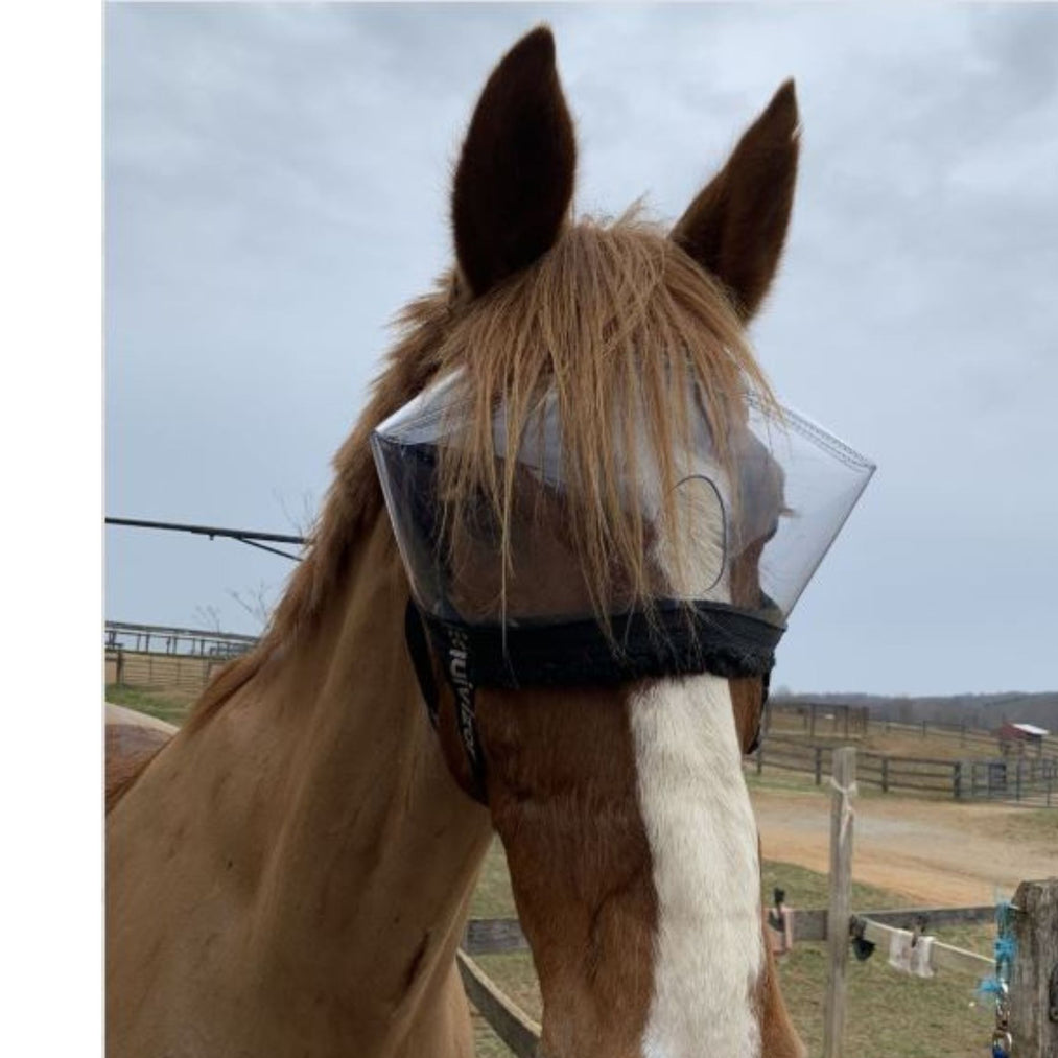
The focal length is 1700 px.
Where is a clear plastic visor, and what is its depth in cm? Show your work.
Position in the image: (713, 494)
Opposite edges: (390, 513), (848, 513)
Apparent size = 848 - 390 = 458 px
True size ≈ 30.0 cm
Depth = focal length · true size / apparent size = 1700 · 30.0 / 458 = 111.4 cm
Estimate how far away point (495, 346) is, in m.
1.126
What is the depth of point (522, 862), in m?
1.072
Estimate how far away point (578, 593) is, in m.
1.056
